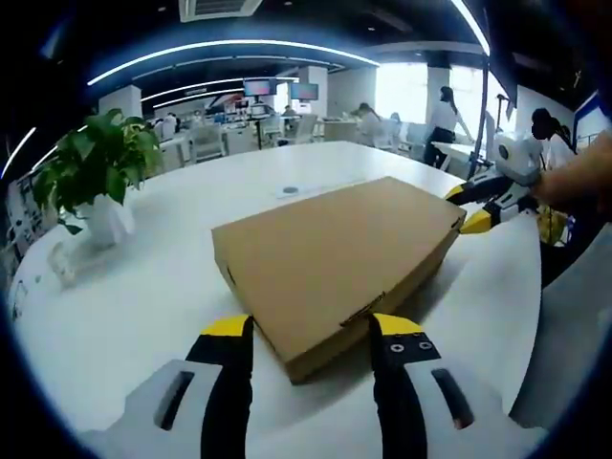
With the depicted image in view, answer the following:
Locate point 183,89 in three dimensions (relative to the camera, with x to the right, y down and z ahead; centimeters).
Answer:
(-408.6, -433.7, 420.2)

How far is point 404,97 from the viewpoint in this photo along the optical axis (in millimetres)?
4036

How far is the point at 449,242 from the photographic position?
206 mm

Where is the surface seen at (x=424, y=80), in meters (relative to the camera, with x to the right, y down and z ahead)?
(2.725, -3.610, 3.407)

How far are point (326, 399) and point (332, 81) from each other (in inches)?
292.13

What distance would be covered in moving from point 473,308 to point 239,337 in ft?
0.940

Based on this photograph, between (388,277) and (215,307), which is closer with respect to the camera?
(388,277)

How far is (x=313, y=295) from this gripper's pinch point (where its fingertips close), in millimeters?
9

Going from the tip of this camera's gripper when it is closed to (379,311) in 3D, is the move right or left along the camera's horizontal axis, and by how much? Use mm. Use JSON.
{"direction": "right", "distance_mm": 49}

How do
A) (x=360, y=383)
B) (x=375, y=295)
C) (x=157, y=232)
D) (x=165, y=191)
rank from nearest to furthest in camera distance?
(x=375, y=295)
(x=360, y=383)
(x=157, y=232)
(x=165, y=191)

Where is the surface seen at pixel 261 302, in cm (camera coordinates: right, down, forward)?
(-3.2, 4.6, 11.6)

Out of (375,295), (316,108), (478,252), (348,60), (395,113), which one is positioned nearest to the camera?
(375,295)

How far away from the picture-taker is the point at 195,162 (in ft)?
8.186

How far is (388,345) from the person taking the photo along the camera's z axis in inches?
2.95

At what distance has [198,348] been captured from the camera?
69 millimetres

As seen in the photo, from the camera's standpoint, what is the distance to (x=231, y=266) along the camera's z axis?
142mm

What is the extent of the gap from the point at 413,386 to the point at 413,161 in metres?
0.999

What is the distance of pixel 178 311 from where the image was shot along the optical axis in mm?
199

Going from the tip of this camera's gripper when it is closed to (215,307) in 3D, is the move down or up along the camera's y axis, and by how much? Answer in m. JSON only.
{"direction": "down", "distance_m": 0.048}

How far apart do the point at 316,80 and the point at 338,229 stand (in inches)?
266.71

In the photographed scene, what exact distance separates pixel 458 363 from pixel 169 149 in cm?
323.2

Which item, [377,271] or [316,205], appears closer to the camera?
[377,271]

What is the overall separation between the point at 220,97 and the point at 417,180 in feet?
23.266

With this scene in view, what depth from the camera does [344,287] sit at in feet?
0.417

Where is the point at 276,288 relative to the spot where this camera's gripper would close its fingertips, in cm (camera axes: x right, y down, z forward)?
(-2.1, -1.1, 0.1)

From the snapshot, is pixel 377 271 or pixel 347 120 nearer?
pixel 377 271

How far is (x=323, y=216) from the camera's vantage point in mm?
200
